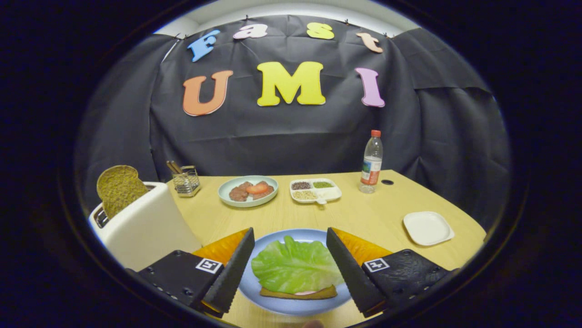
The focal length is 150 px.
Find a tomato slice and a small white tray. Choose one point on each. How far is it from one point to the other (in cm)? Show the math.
Tomato slice: at (255, 189), depth ≈ 45.7 cm
Small white tray: at (328, 194), depth ≈ 43.8 cm
Offset in the image plane ≈ 23.0 cm
Depth offset = 45.7 − 43.8 = 1.9 cm
Distance = √(offset in the image plane² + depth offset²) = √(23.0² + 1.9²) = 23.1 cm
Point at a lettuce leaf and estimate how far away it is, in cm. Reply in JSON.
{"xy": [293, 265], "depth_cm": 16.7}
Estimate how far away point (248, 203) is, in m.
0.374
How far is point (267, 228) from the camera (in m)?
0.302
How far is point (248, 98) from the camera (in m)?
0.654
